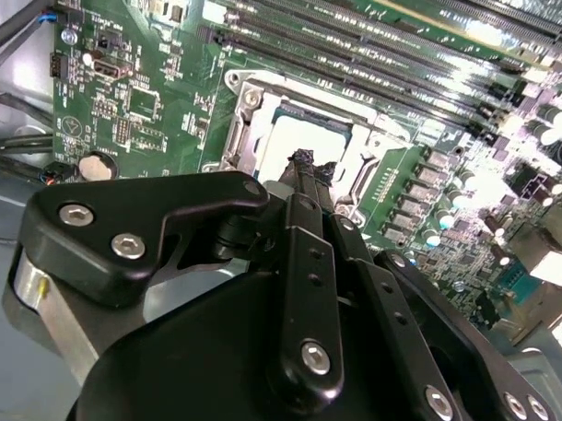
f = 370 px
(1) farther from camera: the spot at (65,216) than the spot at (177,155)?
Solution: No
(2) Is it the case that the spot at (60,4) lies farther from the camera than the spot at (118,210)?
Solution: Yes
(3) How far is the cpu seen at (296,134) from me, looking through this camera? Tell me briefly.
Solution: The camera is 19 cm from the cpu seen at (296,134).
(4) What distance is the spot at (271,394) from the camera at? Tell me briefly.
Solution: Around 6 cm.
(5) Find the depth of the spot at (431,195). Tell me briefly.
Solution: The spot at (431,195) sits about 21 cm away.
